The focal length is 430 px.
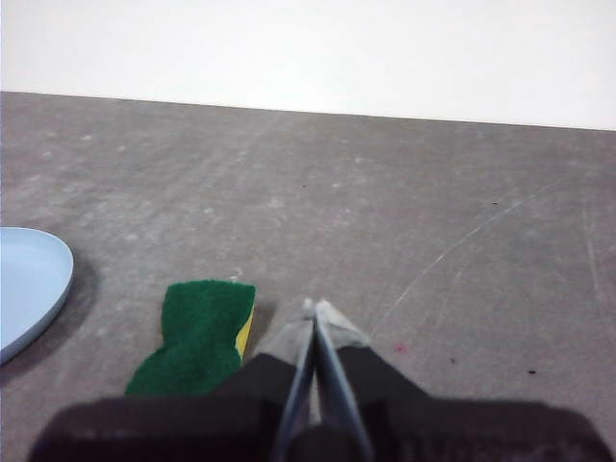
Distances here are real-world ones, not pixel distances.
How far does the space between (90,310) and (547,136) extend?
662 mm

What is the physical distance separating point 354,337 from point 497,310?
11.12 inches

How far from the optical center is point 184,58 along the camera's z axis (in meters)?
0.777

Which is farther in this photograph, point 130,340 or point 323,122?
point 323,122

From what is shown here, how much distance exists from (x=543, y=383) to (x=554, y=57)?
0.558 m

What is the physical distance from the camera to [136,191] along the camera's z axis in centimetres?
52.6

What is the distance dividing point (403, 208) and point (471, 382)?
23.4cm

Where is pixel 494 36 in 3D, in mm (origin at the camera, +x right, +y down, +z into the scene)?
(271, -294, 662)

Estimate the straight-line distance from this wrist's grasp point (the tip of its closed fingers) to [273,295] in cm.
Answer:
23.8

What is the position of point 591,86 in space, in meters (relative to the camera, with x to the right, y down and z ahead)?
(0.424, -0.221, 0.668)

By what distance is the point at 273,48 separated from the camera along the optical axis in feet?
2.421

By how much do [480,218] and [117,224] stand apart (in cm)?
38.7

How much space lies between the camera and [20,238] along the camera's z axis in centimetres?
40.2

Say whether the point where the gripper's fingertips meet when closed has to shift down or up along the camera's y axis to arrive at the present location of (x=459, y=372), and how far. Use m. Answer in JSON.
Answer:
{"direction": "down", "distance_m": 0.072}

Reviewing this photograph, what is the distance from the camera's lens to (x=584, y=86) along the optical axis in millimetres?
670

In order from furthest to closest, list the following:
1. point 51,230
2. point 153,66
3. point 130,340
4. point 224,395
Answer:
point 153,66
point 51,230
point 130,340
point 224,395

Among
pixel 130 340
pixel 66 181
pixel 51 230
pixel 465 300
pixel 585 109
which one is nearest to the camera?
pixel 130 340

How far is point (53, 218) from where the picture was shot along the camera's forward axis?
1.549 feet

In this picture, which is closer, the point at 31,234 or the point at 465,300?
the point at 465,300

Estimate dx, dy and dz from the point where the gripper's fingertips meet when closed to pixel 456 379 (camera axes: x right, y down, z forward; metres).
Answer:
(0.095, 0.075, 0.160)

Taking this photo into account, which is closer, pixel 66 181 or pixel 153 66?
pixel 66 181

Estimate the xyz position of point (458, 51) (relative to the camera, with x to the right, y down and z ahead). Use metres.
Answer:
(0.224, -0.279, 0.682)

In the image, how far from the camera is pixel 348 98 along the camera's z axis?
75.5cm

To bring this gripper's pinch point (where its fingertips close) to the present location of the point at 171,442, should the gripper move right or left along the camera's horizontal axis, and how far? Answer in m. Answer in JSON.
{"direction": "left", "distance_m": 0.017}

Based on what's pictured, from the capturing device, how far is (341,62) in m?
0.726

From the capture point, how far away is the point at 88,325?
339 millimetres

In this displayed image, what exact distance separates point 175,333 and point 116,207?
0.255m
